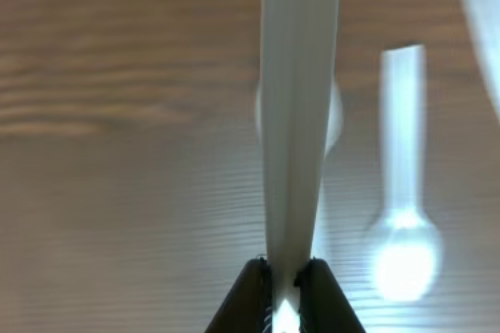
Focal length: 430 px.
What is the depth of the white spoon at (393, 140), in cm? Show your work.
Actual span ≈ 16.9 cm
Edge pixels: (385, 52), (410, 300)
Apparent span = √((410 - 385)² + (300 - 52)²) = 249 px
Distance from the camera = focal length × actual span / apparent span = 430 × 16.9 / 249 = 29.2 cm
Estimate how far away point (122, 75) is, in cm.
27.4
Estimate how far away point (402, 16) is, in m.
0.264
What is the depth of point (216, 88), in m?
0.274
